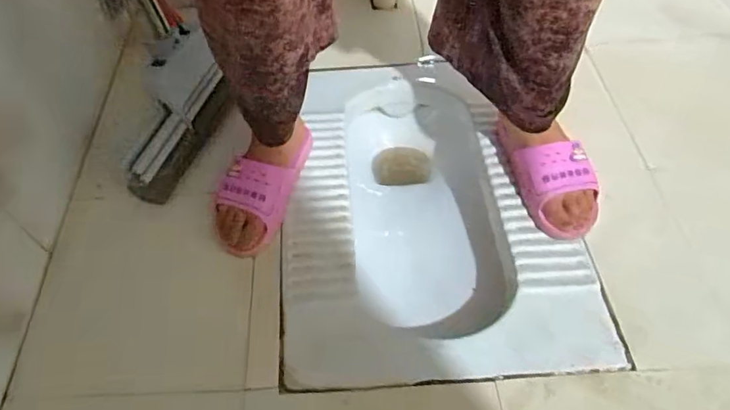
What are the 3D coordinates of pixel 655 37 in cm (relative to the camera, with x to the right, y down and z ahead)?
(56.7, -33.1, 102.0)

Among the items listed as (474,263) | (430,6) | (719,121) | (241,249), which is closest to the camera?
(241,249)

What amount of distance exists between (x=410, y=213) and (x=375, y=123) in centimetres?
20.6

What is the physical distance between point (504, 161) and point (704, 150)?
382 mm

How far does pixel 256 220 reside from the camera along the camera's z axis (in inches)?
26.98

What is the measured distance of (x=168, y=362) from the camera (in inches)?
30.11

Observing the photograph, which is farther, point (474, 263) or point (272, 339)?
point (474, 263)

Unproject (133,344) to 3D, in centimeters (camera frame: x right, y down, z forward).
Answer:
(-35.9, 21.7, 75.0)

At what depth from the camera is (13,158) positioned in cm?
64.5

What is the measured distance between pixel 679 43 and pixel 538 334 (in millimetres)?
696

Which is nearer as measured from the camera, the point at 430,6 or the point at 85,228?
the point at 85,228

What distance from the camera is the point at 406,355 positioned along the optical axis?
2.074 ft

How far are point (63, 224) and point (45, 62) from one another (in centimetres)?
23.7

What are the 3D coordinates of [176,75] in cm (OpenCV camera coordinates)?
(-28.9, -19.9, 73.8)

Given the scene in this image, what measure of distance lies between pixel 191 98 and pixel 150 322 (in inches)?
14.21

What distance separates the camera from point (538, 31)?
58.1cm

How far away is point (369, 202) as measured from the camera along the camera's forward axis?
0.930 meters

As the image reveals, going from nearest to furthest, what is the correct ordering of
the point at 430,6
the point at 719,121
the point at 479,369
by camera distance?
1. the point at 479,369
2. the point at 719,121
3. the point at 430,6

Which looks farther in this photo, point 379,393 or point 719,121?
point 719,121

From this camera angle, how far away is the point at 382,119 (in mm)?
990

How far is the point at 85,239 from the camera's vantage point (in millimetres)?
737

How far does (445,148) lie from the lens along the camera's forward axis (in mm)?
929

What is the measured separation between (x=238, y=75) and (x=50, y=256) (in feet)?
1.272
